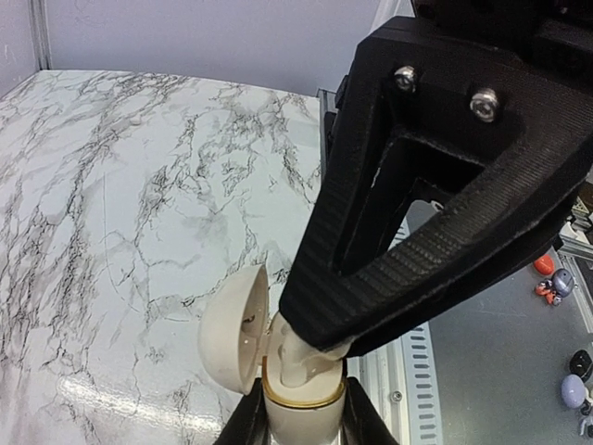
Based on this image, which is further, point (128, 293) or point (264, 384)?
point (128, 293)

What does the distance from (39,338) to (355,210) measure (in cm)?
30.8

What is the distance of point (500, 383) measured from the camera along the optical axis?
0.285 m

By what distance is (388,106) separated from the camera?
7.2 cm

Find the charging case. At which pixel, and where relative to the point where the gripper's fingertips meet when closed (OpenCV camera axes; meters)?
[295, 400], offset (-0.003, -0.013, -0.027)

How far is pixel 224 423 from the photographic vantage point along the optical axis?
0.214m

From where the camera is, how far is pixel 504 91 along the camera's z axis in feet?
0.159

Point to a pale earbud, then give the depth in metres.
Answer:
[301,357], 0.070 metres

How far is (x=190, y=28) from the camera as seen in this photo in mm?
542

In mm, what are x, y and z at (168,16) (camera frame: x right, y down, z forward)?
(-285, -452, 518)

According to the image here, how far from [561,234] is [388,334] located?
70.7 cm

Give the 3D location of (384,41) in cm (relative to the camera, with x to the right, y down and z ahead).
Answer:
(2.1, -4.8, 6.8)

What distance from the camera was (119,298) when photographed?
0.847 ft

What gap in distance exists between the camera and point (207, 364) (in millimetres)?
68

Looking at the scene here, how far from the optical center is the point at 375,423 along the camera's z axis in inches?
2.52

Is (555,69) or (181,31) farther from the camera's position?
(181,31)

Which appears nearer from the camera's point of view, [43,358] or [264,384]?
[264,384]

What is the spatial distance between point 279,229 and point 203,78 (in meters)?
0.422

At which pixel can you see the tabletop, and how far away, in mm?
[110,185], 342 mm
